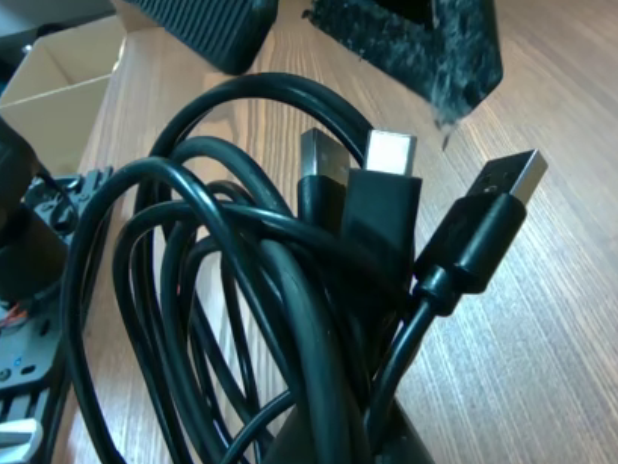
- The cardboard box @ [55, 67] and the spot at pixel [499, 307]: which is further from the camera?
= cardboard box @ [55, 67]
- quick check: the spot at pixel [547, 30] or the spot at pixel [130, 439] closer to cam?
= spot at pixel [130, 439]
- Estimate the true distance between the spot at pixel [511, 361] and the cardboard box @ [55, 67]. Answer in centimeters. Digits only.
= 180.8
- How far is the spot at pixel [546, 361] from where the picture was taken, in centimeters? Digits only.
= 29.3
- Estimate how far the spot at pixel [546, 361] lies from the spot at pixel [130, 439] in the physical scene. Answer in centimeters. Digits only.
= 27.2
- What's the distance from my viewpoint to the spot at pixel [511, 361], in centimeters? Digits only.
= 29.9
